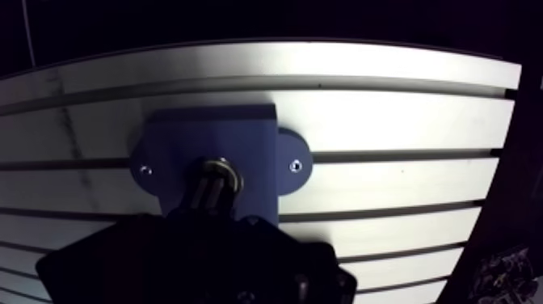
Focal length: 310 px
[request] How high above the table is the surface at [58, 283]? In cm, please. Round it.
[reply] 12
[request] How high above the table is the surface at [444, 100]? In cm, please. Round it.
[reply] 0
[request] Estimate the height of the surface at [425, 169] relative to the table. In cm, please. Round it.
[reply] 0
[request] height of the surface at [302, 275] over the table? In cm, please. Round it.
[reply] 11
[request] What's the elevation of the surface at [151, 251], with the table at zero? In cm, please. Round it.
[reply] 10
